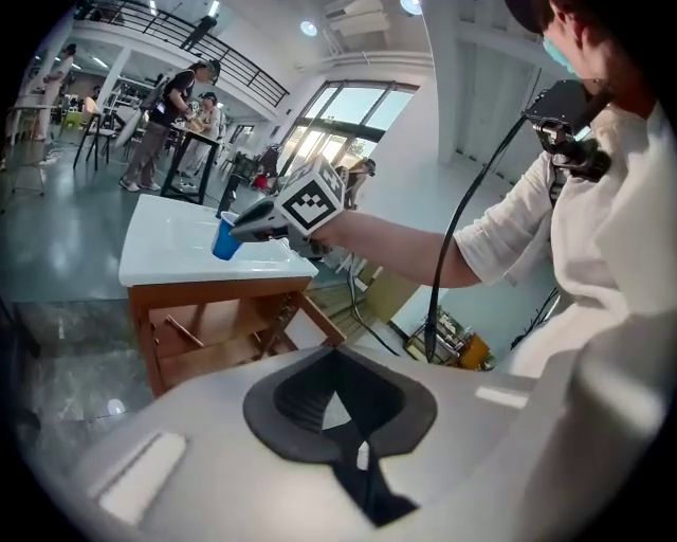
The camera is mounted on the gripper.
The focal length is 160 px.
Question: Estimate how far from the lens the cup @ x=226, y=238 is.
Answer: 0.25 m

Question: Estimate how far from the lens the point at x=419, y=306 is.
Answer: 2.18 m

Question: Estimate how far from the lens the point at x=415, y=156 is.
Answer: 2.15 m

